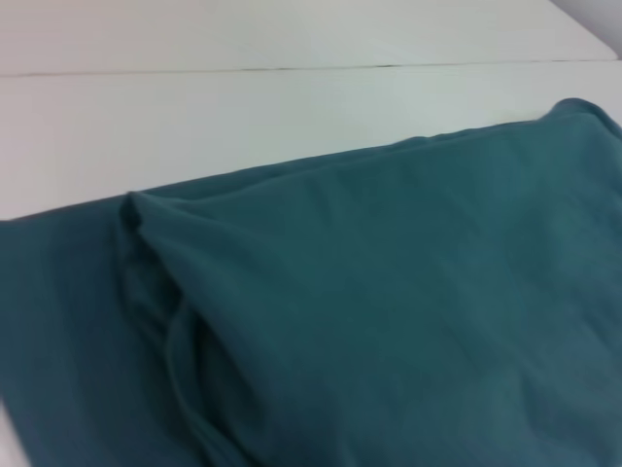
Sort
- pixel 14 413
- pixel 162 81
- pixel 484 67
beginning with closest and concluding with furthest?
pixel 14 413, pixel 162 81, pixel 484 67

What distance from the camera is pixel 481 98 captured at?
0.54m

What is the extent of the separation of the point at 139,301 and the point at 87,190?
7.6 cm

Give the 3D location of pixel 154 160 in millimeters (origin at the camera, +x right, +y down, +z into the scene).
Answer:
(-81, -42, 320)

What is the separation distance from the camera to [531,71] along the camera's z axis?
63.1cm

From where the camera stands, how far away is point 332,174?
1.164 ft

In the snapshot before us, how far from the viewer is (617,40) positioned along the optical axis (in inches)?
32.77

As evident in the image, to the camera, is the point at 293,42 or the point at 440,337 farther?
the point at 293,42

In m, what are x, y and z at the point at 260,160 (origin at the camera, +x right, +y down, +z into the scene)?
(-0.026, -0.047, 0.355)

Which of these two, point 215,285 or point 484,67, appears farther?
point 484,67

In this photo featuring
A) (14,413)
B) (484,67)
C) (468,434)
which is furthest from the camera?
(484,67)

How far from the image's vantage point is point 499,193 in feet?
1.39

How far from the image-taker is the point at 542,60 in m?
0.67

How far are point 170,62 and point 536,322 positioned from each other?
278 millimetres

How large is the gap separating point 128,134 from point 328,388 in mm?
179

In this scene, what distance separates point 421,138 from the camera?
445 millimetres

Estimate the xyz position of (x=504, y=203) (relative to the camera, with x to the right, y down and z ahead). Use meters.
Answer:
(0.140, -0.024, 0.416)

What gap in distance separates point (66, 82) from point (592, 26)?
78.0 cm

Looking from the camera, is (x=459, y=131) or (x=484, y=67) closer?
(x=459, y=131)

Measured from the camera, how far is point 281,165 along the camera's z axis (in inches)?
14.00

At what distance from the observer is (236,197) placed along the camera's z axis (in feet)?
0.92

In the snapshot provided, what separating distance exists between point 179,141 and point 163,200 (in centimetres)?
8.1

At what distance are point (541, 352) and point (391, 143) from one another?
0.578 ft
